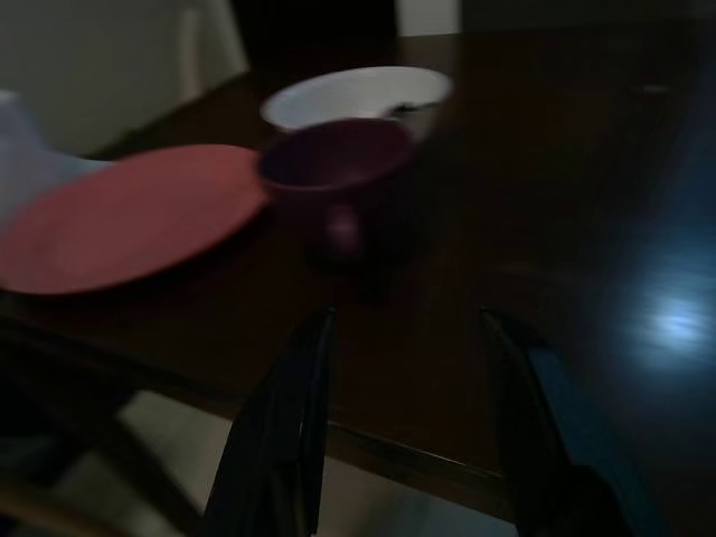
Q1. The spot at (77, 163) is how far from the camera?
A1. 43.3 centimetres

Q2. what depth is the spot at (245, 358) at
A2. 23.6 centimetres

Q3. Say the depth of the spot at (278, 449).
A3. 6.6 centimetres

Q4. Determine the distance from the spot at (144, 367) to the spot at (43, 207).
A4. 22.6 centimetres

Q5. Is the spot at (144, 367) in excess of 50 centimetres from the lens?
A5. no

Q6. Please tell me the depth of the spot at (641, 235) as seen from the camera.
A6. 26.5 centimetres

